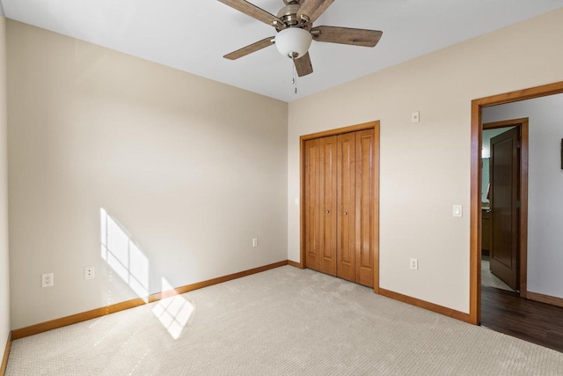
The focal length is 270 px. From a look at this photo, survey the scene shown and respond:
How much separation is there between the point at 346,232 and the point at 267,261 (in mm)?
1277

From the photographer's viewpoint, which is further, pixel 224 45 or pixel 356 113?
pixel 356 113

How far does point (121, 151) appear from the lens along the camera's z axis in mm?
2754

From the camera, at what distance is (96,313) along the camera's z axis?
259 cm

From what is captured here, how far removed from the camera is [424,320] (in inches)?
99.5

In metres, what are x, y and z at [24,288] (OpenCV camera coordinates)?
(-2.15, 0.84, 2.25)

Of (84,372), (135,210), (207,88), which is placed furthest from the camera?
(207,88)

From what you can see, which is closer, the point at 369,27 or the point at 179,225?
the point at 369,27

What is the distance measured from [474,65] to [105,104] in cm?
352

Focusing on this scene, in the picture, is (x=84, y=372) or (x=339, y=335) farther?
(x=339, y=335)

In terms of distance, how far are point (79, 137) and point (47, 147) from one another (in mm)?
250

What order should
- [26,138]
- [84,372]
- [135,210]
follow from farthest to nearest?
[135,210]
[26,138]
[84,372]

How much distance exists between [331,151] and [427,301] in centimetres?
212

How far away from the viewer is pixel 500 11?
2086 mm

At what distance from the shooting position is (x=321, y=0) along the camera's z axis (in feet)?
4.92

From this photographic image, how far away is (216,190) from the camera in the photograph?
3.50 m

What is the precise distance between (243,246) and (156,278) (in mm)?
1183

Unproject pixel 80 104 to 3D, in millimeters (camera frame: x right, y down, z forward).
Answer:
(-1875, -779, 2518)

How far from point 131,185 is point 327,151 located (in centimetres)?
250

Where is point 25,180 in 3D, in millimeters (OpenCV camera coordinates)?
(-2145, -66, 2258)

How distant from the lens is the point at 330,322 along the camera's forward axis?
2490 millimetres

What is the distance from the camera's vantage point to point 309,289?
3.31 m

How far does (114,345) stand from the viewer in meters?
2.15
